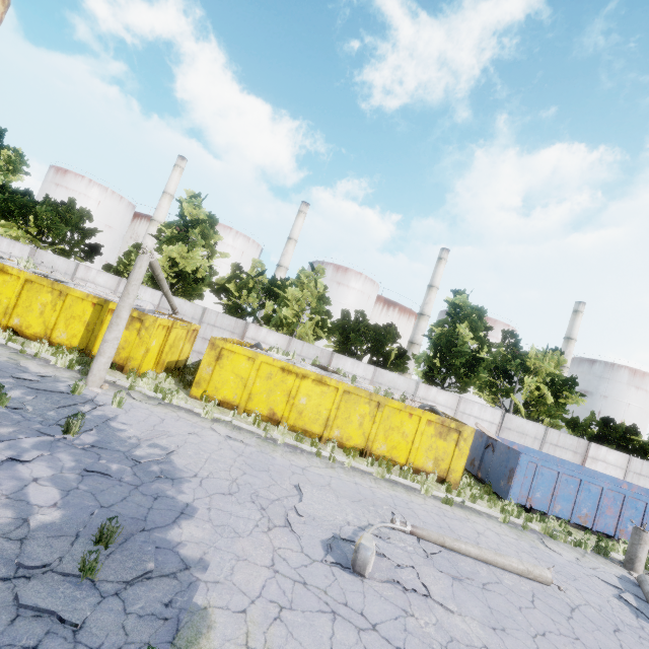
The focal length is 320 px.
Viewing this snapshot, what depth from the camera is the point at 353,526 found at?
7.54m

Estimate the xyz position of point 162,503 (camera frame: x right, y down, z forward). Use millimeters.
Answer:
(-2979, 3296, 5977)

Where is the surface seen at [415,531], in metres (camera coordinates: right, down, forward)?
(2.23, 5.09, 7.96)

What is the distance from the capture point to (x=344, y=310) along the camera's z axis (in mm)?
25281

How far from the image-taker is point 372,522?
26.5 ft

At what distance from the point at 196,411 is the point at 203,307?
412 inches

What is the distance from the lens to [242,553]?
17.8 feet

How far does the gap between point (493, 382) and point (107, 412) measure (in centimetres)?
2557

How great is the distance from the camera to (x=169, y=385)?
46.0 ft

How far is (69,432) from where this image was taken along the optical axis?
7.00m

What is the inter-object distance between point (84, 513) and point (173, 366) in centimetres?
1242

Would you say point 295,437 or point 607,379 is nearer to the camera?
point 295,437

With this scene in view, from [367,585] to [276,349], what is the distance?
11928 millimetres

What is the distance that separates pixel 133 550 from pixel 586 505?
1720 cm

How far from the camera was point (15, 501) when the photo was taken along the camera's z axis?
15.9 feet

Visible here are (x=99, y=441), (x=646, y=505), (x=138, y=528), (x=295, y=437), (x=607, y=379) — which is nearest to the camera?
(x=138, y=528)

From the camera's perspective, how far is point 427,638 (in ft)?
16.3

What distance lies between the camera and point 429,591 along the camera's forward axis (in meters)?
6.06

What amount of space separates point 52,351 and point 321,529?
39.2 feet

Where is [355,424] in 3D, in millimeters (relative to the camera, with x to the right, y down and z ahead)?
(1284, 4146, 13469)

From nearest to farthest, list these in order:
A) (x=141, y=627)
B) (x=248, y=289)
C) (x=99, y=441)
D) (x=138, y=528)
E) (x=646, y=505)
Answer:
(x=141, y=627) < (x=138, y=528) < (x=99, y=441) < (x=646, y=505) < (x=248, y=289)

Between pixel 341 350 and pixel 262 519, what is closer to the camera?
pixel 262 519

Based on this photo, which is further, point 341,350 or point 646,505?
point 341,350
